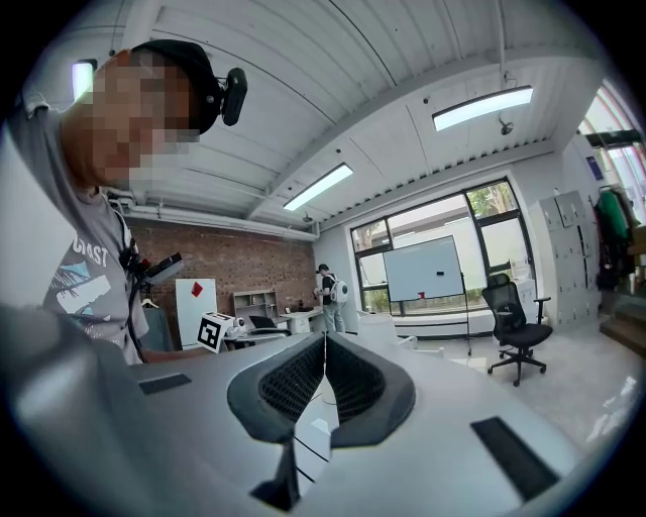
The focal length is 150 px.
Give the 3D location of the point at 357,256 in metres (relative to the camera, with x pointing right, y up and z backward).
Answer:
(0.853, 0.045, -3.671)

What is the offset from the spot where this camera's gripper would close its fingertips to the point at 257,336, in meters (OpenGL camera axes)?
(-0.121, -0.100, -0.161)

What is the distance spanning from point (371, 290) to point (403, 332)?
118.3cm

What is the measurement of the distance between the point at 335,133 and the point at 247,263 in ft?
8.579

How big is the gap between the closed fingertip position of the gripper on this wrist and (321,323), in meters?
3.534

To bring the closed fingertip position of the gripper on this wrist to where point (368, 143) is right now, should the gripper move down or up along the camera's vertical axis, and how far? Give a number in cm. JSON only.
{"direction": "up", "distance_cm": 148.7}

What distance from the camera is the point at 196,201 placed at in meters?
2.123

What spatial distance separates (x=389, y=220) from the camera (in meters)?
3.197

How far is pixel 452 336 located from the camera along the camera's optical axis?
195.8 cm

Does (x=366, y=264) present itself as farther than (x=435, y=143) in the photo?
Yes

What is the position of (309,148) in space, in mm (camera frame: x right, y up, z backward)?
(-160, 1292, -1556)

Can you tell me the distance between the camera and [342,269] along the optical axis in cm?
366.9

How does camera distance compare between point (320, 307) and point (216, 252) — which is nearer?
point (216, 252)

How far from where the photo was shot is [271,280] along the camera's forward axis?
3.137m

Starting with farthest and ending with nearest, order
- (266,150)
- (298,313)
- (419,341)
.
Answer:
(298,313), (419,341), (266,150)

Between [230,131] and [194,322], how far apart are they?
224.6 centimetres

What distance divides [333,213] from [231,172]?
2377 mm

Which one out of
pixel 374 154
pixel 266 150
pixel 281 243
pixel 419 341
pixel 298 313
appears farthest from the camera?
pixel 281 243

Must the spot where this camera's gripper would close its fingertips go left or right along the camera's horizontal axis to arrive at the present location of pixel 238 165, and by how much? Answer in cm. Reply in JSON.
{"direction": "left", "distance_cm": 108.3}

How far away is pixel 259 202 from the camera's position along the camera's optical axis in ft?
7.794

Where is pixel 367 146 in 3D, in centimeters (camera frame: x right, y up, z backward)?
(56.9, 142.2, -163.5)

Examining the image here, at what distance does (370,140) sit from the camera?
1535 mm

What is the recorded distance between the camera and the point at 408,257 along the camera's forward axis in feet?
7.575

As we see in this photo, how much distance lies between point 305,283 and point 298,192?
2234 mm

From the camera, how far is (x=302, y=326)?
2846 millimetres

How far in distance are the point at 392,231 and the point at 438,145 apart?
6.224 feet

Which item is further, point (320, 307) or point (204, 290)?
point (320, 307)
